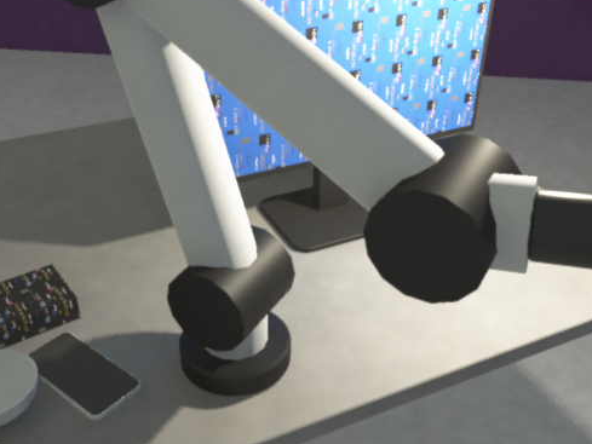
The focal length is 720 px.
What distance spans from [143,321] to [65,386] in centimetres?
14.8

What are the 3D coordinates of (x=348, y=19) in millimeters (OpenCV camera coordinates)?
(74, -289, 1026)

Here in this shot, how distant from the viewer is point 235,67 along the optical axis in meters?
0.627

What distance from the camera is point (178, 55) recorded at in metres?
0.709

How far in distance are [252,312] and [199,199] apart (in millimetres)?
141

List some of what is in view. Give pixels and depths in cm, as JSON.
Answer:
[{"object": "phone", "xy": [84, 375], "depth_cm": 86.9}]

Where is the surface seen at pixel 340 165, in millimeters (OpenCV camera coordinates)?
(38, -48, 610)

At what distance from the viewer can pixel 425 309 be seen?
3.269 ft

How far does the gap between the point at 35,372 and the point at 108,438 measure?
0.387 ft

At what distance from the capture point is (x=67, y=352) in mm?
903

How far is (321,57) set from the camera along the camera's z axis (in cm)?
62.7

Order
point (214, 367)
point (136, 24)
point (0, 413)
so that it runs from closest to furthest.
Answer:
point (136, 24) < point (0, 413) < point (214, 367)

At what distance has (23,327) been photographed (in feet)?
3.027

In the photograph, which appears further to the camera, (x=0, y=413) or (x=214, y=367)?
(x=214, y=367)

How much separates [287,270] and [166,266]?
0.288m

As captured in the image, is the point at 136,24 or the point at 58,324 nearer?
the point at 136,24

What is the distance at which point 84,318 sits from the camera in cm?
97.1

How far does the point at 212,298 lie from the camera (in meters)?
0.786
